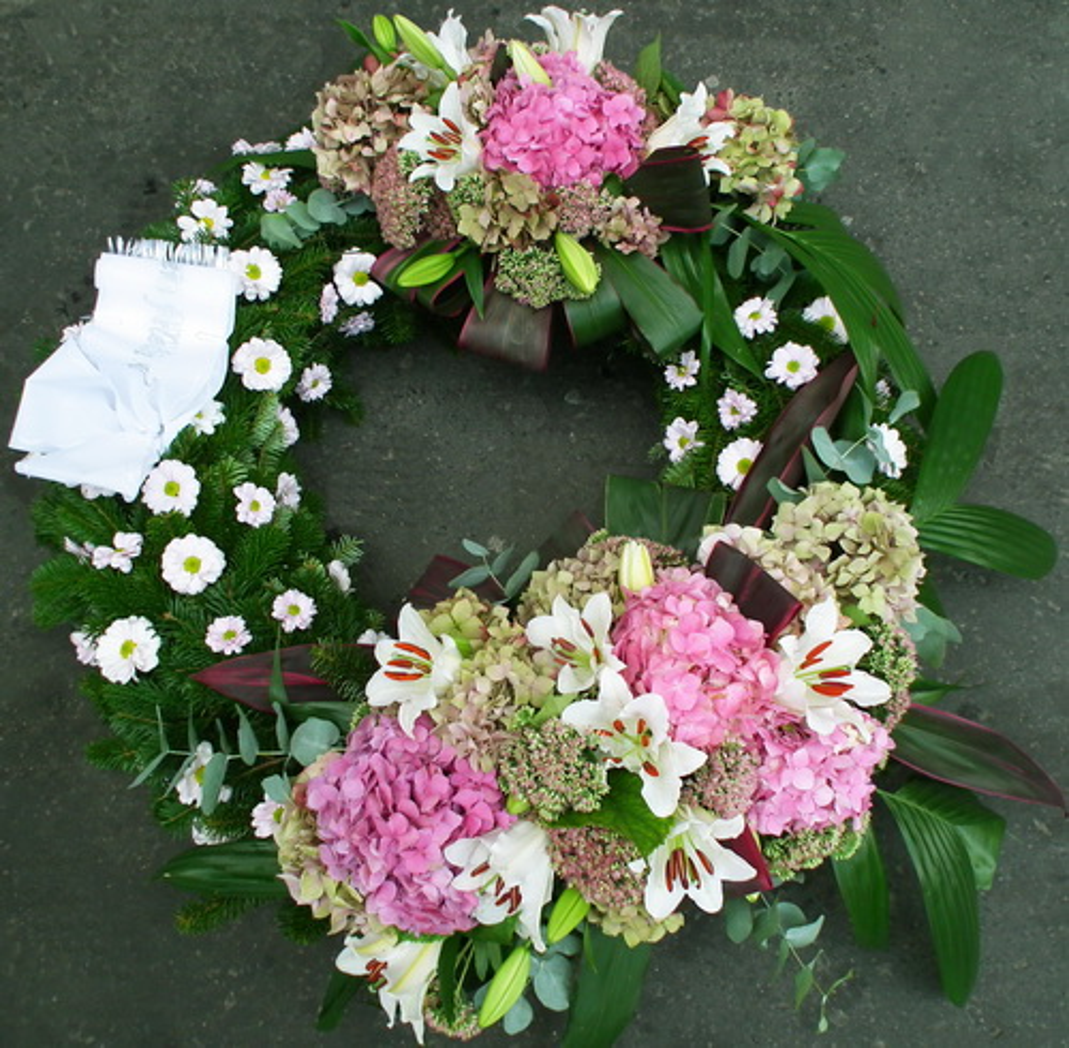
(1) Could you estimate how far the white lily flower at [638, 741] is from the camera? A rough figure will do. Answer in a sentence.
Solution: In this image, the depth of the white lily flower at [638, 741] is roughly 1.3 meters.
(2) Next, the distance between the white lily flower at [638, 741] and the lily bud at [505, 987]. A rough figure will do. Answer in a sentence.
Solution: The straight-line distance between the white lily flower at [638, 741] and the lily bud at [505, 987] is 0.3 meters.
(3) Calculate the distance from the pink hydrangea at [403, 822] to the red cordyline leaf at [792, 441]. A rough figure will do. Answer in a sentence.
Solution: The distance of the pink hydrangea at [403, 822] from the red cordyline leaf at [792, 441] is about 0.6 meters.
(4) Which is the more distant of the pink hydrangea at [403, 822] and the green leaf at [941, 877]? Answer in a sentence.
Solution: Depth comparison of the pink hydrangea at [403, 822] and the green leaf at [941, 877]: the farther is the green leaf.
